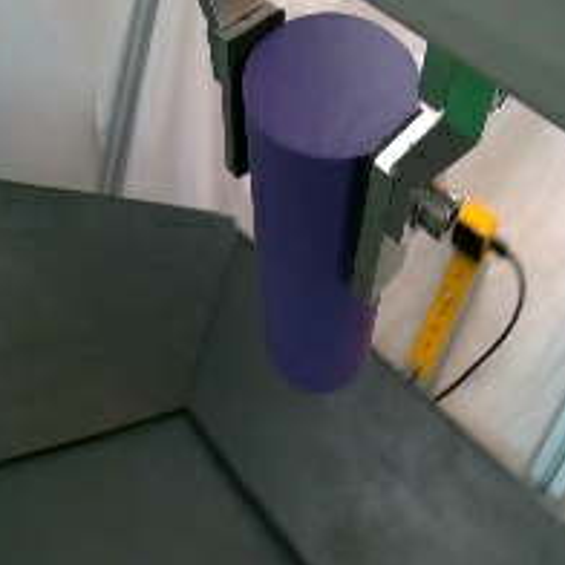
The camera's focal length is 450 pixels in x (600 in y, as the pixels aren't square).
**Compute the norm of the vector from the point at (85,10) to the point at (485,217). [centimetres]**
83.6

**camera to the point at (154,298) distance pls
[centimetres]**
56.7

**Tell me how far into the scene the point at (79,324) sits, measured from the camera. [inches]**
19.1

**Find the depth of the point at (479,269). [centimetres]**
58.6

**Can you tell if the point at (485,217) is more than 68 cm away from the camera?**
No.

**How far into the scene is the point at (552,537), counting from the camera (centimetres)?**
44.5

